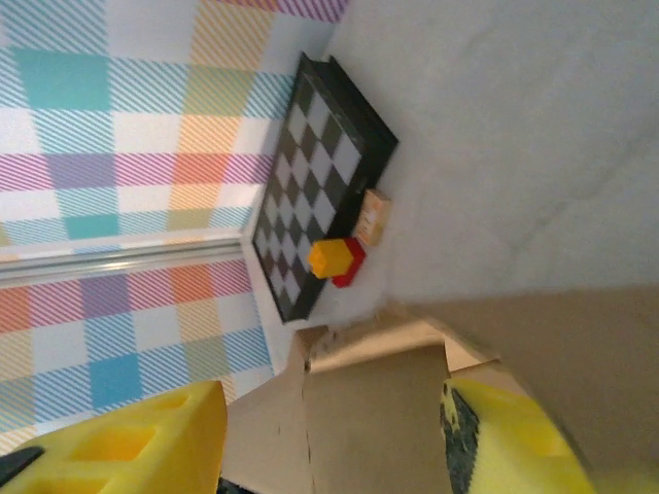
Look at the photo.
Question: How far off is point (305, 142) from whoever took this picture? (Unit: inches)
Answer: Approximately 20.1 inches.

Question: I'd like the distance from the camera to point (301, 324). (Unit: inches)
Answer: Approximately 27.2 inches.

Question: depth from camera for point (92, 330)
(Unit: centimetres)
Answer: Approximately 80.0 centimetres.

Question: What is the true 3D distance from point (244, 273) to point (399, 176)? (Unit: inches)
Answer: Approximately 25.0 inches.

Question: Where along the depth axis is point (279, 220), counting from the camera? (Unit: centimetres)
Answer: Approximately 61.4 centimetres.

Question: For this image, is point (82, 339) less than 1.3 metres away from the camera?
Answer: Yes.

